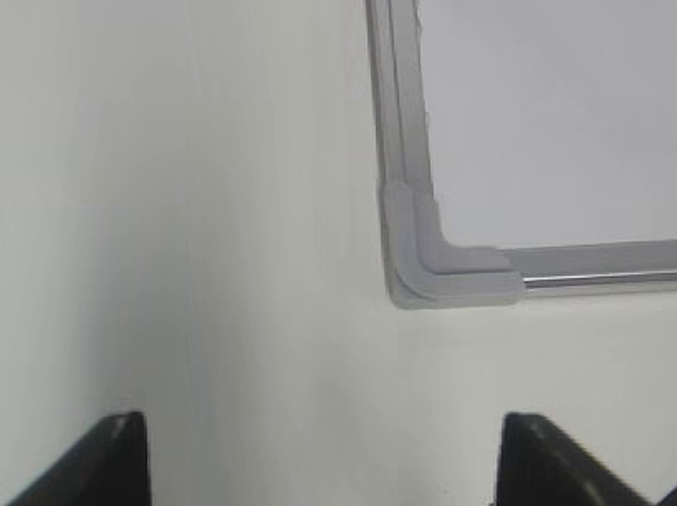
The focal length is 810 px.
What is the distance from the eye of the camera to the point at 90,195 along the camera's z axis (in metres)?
0.334

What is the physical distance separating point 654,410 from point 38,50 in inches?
11.50

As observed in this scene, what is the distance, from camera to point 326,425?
0.308 m

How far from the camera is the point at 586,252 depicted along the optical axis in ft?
1.060

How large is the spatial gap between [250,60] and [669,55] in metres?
0.174

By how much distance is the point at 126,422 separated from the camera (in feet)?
0.362

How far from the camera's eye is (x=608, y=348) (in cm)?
31.7

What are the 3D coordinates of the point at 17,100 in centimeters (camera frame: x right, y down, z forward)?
(-13.9, -6.6, 34.6)

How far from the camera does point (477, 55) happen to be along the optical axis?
1.144 ft

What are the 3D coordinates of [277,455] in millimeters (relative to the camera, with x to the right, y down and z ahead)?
(-23, 76, 305)

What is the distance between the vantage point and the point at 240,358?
315 millimetres

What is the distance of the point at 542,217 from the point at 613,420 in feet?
0.267

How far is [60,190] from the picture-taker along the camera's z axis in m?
0.334

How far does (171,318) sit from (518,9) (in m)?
0.197

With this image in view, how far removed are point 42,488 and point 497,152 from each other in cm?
27.2

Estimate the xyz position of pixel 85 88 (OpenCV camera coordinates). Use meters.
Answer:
(-0.110, -0.071, 0.348)

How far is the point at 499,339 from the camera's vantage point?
1.044 feet
